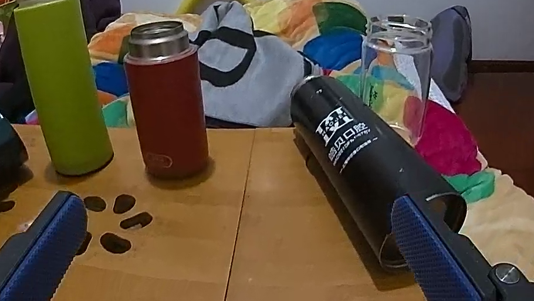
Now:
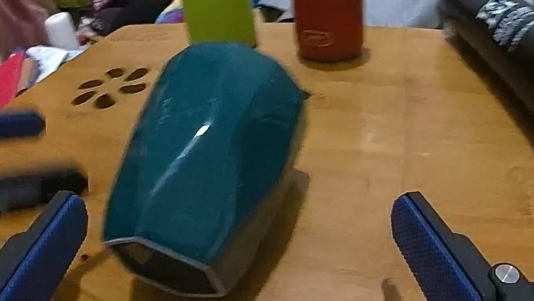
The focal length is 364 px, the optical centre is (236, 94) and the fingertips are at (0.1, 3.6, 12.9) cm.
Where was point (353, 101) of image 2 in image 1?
[189, 225]
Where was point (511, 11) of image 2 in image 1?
[346, 129]
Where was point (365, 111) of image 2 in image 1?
[198, 236]
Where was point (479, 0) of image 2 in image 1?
[324, 107]
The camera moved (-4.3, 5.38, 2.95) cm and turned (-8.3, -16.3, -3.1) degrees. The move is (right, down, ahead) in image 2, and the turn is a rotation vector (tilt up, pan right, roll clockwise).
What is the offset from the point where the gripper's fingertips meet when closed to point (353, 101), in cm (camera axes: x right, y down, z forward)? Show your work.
Match in image 1: (189, 225)
Lens distortion: too large to triangulate
Depth ≈ 23.6 cm
Right of the camera ≈ 7.9 cm
Down from the camera ≈ 0.5 cm
From the fingertips = (right, down, depth) − fingertips = (7.9, 0.5, 23.6) − (0.1, 3.6, 12.9) = (7.8, -3.1, 10.7) cm
If I closed now, would that point be between the fingertips? no
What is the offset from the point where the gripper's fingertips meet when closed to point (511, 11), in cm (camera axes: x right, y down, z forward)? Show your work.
Match in image 1: (346, 129)
Lens distortion: too large to triangulate
Depth ≈ 19.3 cm
Right of the camera ≈ 19.0 cm
Down from the camera ≈ -5.7 cm
From the fingertips = (right, down, depth) − fingertips = (19.0, -5.7, 19.3) − (0.1, 3.6, 12.9) = (18.9, -9.3, 6.4) cm
If I closed now, would that point be between the fingertips? no
